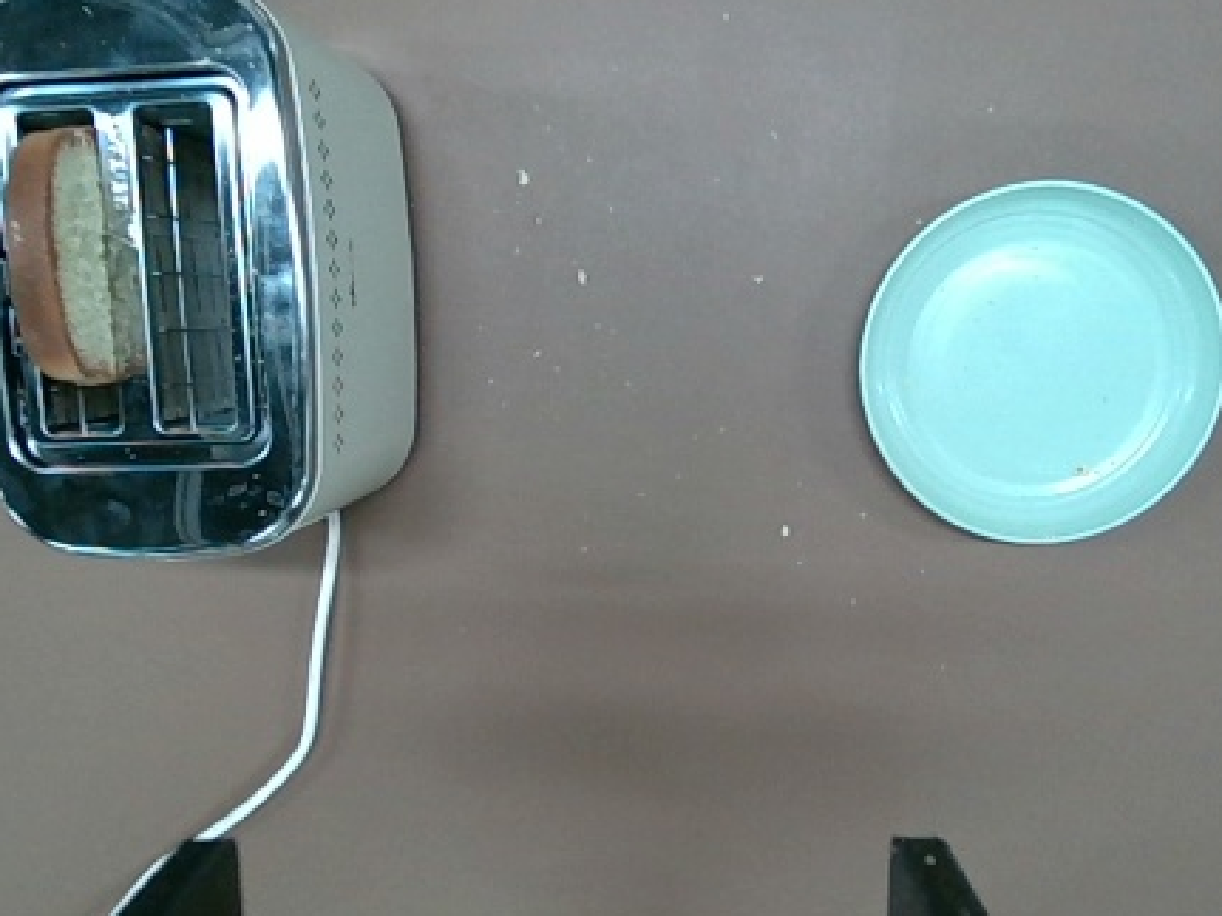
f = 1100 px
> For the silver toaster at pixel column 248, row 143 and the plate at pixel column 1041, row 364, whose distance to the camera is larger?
plate
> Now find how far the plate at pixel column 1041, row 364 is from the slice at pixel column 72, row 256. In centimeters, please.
48.3
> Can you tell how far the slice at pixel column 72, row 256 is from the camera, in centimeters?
42.9
